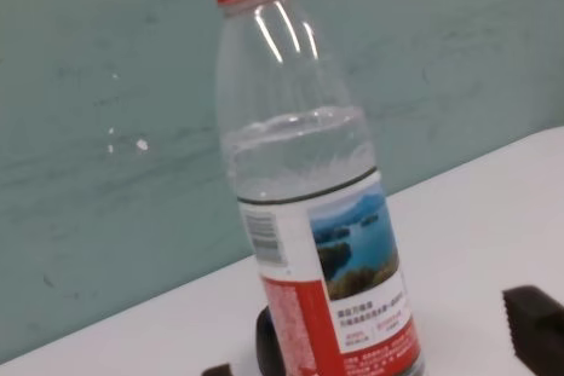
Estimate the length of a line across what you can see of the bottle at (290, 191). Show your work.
Real size ≈ 5.8 cm
Edge pixels: (240, 206), (375, 167)
Apparent size = sqrt((375 - 240)^2 + (206 - 167)^2) = 141 px
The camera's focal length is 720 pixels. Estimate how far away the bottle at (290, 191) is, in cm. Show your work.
Depth = focal length * real size / apparent size = 720 * 5.8 / 141 = 29.6 cm
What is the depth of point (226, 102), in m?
0.306
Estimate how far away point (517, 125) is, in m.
0.767
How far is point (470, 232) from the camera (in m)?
0.558
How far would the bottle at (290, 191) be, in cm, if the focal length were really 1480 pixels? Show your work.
Depth = focal length * real size / apparent size = 1480 * 5.8 / 141 = 60.9 cm
